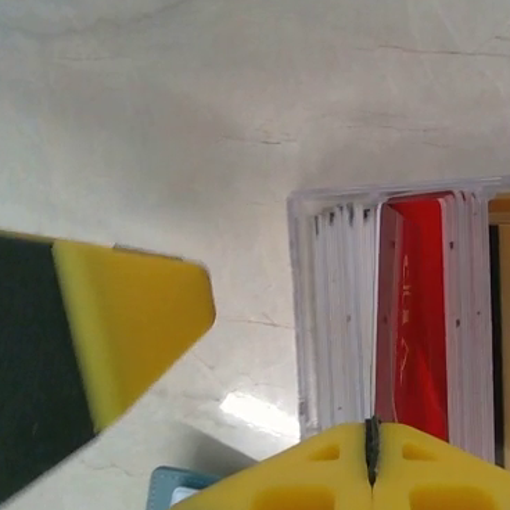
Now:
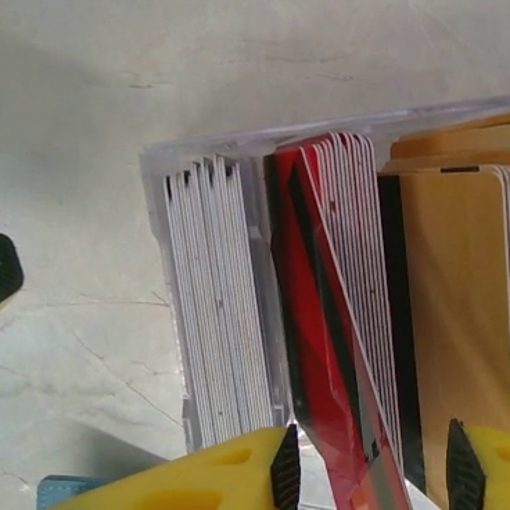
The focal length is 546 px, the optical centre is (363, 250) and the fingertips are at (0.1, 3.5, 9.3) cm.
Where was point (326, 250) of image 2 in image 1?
[441, 280]
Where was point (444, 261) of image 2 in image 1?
out of view
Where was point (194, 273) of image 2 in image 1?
[330, 293]
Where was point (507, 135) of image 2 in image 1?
out of view
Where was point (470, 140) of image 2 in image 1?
out of view
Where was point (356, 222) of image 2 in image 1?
[470, 259]
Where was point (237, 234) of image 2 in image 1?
[368, 264]
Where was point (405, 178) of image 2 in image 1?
[504, 227]
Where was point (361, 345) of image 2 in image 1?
[467, 357]
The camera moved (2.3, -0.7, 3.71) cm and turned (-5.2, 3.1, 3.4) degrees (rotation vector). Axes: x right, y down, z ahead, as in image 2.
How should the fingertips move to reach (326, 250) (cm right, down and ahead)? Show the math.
In image 1: (441, 280)
Lens distortion: small
With the camera's turn undone = (441, 280) rotated by (5.2, -3.1, -3.4) degrees = (411, 227)
Disparity in x = 411 − 326 = 85 px
Pixels from centre = 411 − 363 = 48 px
Depth = (focal length × move right − pixels from centre × move ahead) ÷ disparity = (546 × 2.3 − 48 × 3.71) ÷ 85 = (1255.8 − 178.08) ÷ 85 = 1077.72 ÷ 85 = 12.7 cm
Right of the camera = (x − centre x) × depth ÷ focal length = (326 − 363) × 12.7 ÷ 546 = -0.9 cm
Down from the camera = (y − centre y) × depth ÷ focal length = (250 − 250) × 12.7 ÷ 546 = 0.0 cm
Offset = (right, down, depth) − fingertips = (-0.9, 0.0, 12.7) − (0.1, 3.5, 9.3) = (-1.0, -3.5, 3.4) cm
Between the fingers? no
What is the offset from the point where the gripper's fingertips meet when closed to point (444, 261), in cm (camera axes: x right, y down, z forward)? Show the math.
In image 1: out of view, so can't triangulate
Depth ≈ 11.8 cm
Right of the camera = (x − centre x) × depth ÷ focal length = (444 − 363) × 11.8 ÷ 546 = 1.8 cm
Down from the camera = (y − centre y) × depth ÷ focal length = (261 − 250) × 11.8 ÷ 546 = 0.2 cm
Offset = (right, down, depth) − fingertips = (1.8, 0.2, 11.8) − (0.1, 3.5, 9.3) = (1.7, -3.3, 2.5) cm
Between the fingers? no
